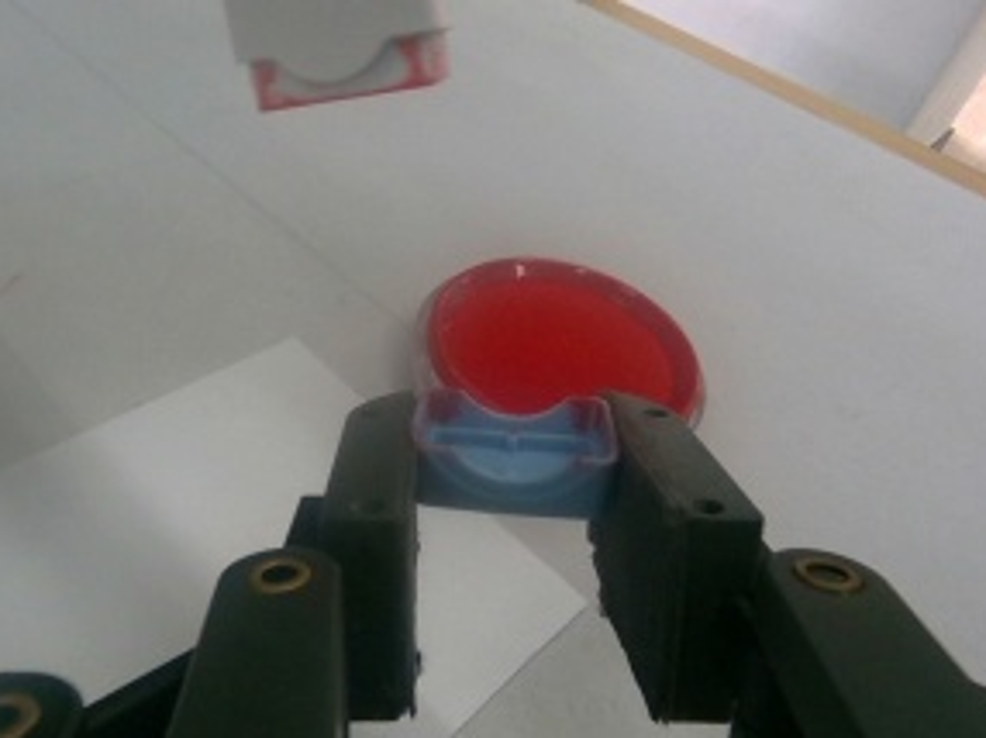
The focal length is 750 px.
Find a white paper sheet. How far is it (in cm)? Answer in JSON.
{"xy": [43, 574], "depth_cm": 14.9}
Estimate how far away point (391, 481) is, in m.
0.07
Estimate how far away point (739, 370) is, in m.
0.23
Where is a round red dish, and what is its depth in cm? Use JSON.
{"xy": [546, 336], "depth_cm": 20.8}
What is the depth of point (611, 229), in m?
0.28
